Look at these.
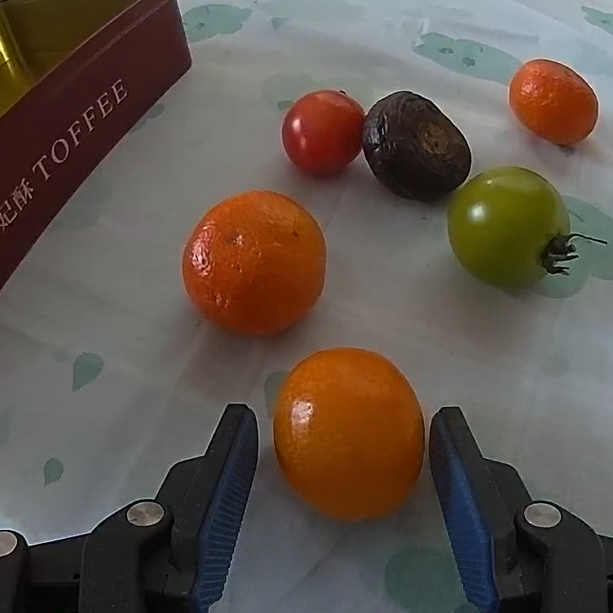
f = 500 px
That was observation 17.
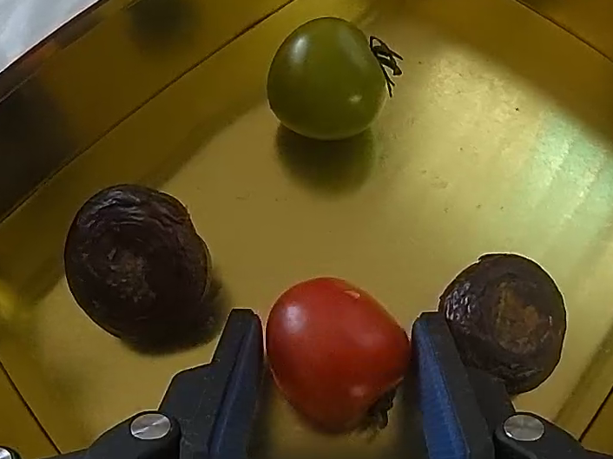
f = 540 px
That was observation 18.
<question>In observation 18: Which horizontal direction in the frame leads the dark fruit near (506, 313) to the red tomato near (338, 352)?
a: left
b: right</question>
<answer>a</answer>
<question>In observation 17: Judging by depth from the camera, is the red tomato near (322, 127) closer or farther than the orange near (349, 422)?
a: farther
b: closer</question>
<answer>a</answer>
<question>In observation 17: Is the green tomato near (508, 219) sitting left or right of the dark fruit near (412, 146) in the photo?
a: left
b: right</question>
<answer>b</answer>
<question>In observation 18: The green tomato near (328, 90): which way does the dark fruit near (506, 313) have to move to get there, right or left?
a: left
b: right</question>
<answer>a</answer>
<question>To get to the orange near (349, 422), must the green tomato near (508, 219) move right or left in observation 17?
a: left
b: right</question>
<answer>a</answer>
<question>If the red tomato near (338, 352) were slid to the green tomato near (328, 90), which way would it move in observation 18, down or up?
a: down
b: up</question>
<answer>b</answer>
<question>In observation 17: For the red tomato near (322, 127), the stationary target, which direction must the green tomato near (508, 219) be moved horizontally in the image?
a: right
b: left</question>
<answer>b</answer>
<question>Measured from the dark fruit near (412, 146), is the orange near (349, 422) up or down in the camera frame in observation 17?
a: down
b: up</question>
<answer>a</answer>
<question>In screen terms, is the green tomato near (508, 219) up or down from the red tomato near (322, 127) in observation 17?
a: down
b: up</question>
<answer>a</answer>
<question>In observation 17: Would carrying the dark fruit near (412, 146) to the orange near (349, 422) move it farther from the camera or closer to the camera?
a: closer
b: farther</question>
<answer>a</answer>
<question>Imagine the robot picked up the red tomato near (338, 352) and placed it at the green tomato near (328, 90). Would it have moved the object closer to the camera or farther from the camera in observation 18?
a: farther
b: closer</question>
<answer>a</answer>
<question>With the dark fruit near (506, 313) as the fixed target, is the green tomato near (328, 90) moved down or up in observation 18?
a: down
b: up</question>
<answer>a</answer>
